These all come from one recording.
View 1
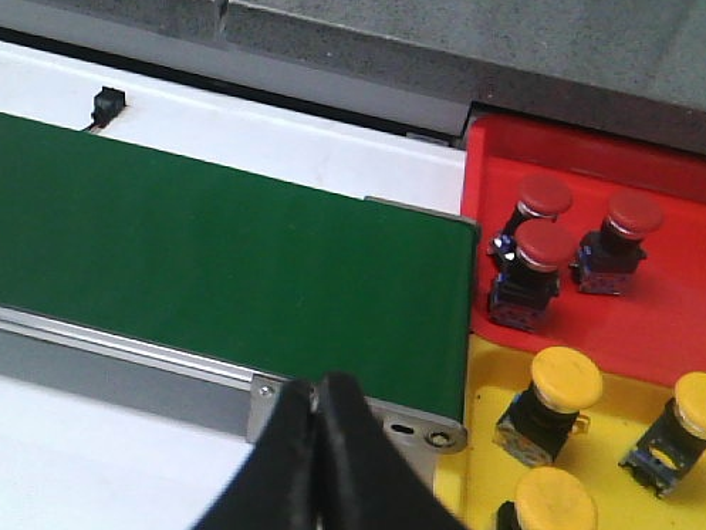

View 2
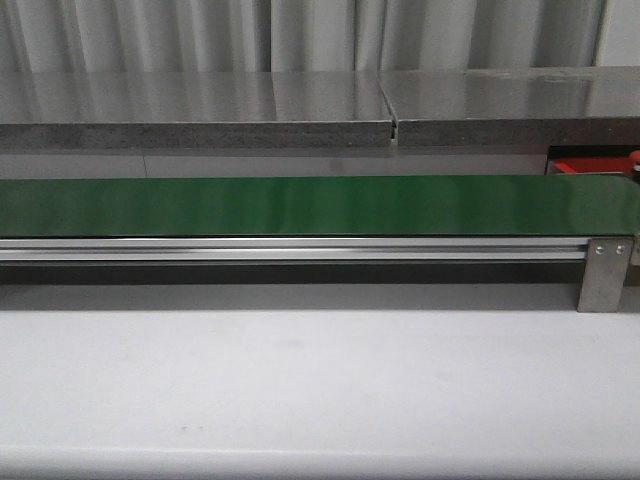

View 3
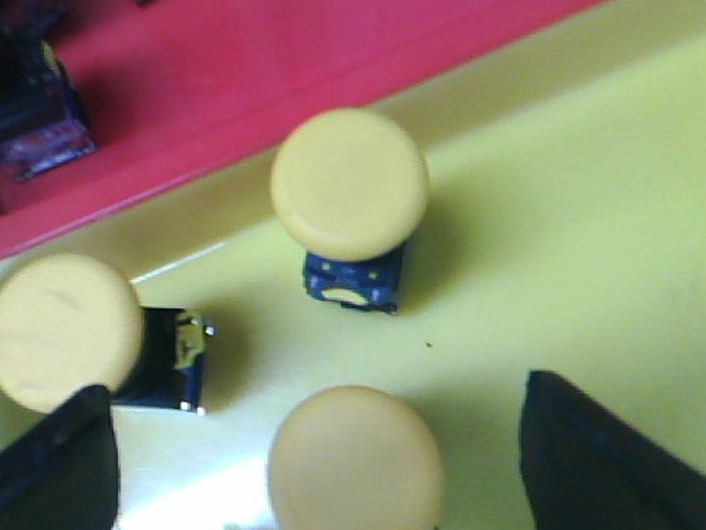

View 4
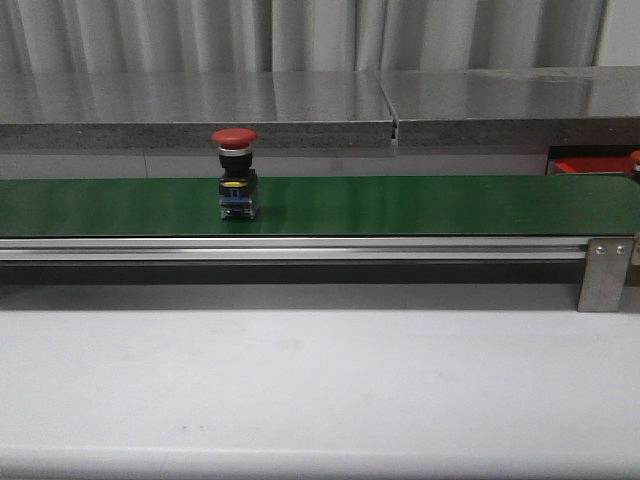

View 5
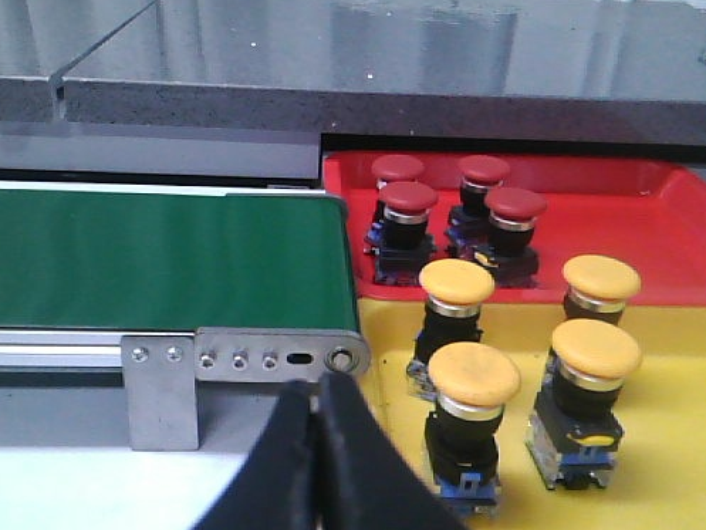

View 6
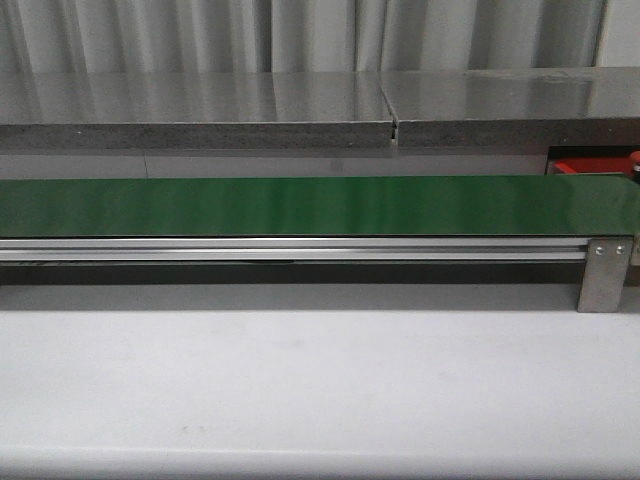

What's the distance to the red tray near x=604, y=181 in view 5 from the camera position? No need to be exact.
The depth of the red tray near x=604, y=181 in view 5 is 65 centimetres.

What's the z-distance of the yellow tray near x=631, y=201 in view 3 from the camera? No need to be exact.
Measured from the camera, the yellow tray near x=631, y=201 in view 3 is 24 centimetres away.

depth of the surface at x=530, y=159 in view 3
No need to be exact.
The distance from the camera to the surface at x=530, y=159 in view 3 is 25 centimetres.

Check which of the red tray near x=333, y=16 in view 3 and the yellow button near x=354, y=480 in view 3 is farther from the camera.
Depth comparison of the red tray near x=333, y=16 in view 3 and the yellow button near x=354, y=480 in view 3: the farther is the red tray.

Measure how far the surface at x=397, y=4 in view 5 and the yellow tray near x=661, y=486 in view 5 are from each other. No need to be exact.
From the surface at x=397, y=4 in view 5 to the yellow tray near x=661, y=486 in view 5 it is 81 centimetres.

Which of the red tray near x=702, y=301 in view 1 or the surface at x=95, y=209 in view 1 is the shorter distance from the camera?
Weighing the red tray near x=702, y=301 in view 1 against the surface at x=95, y=209 in view 1 for camera distance, the nearer is the surface at x=95, y=209 in view 1.

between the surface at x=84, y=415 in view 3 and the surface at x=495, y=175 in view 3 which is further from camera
Comparing the surface at x=495, y=175 in view 3 and the surface at x=84, y=415 in view 3, the more distant object is the surface at x=495, y=175 in view 3.

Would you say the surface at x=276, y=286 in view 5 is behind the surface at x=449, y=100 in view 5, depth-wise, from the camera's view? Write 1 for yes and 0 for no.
0

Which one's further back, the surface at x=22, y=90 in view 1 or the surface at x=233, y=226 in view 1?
Looking at the surface at x=22, y=90 in view 1 and the surface at x=233, y=226 in view 1, the one further back is the surface at x=22, y=90 in view 1.

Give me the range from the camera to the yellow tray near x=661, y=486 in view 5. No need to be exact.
The range from the camera to the yellow tray near x=661, y=486 in view 5 is 35 centimetres.

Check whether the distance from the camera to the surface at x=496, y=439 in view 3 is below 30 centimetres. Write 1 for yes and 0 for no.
1

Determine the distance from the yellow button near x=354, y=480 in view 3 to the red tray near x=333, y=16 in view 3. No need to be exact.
The 3D distance between the yellow button near x=354, y=480 in view 3 and the red tray near x=333, y=16 in view 3 comes to 18 centimetres.

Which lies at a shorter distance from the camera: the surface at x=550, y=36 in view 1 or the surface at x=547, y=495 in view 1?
From the camera's viewpoint, the closer of the surface at x=550, y=36 in view 1 and the surface at x=547, y=495 in view 1 is the surface at x=547, y=495 in view 1.

